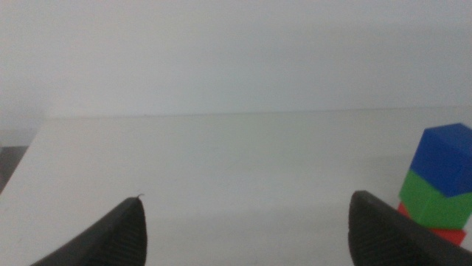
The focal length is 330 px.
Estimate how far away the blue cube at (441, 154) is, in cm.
32.0
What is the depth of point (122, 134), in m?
0.578
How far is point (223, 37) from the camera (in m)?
0.589
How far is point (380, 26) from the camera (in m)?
0.621
